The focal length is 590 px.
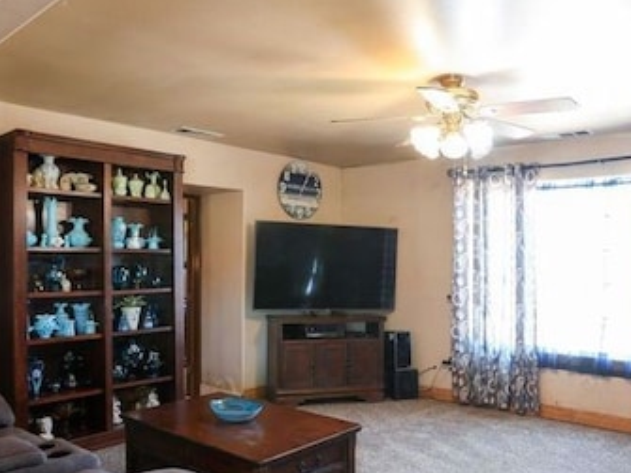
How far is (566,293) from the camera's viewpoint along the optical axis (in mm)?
4630

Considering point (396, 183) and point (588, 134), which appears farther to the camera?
point (396, 183)

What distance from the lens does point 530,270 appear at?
476 centimetres

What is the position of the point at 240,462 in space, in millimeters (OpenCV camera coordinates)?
(-313, 970, 2553)

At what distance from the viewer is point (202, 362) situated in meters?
5.82

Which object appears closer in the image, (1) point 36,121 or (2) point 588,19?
(2) point 588,19

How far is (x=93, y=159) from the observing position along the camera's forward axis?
415cm

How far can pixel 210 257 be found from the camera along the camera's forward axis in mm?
5805

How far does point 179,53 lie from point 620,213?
11.3 feet

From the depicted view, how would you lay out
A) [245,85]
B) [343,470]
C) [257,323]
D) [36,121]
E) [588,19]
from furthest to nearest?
1. [257,323]
2. [36,121]
3. [245,85]
4. [343,470]
5. [588,19]

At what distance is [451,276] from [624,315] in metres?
1.57

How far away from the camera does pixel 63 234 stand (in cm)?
426

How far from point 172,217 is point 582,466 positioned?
132 inches

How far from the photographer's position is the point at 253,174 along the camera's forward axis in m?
5.56

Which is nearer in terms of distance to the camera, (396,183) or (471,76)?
(471,76)

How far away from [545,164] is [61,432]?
13.6ft

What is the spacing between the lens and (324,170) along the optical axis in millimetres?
6208

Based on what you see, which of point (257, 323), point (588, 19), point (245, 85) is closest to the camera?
point (588, 19)

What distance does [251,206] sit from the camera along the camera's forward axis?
5.55m

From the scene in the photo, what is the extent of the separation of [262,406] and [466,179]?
2949mm

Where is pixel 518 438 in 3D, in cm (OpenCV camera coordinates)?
(149, 147, 413)

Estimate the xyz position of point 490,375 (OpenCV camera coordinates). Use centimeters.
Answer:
(153, 121, 496)

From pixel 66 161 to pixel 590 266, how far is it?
4007 millimetres
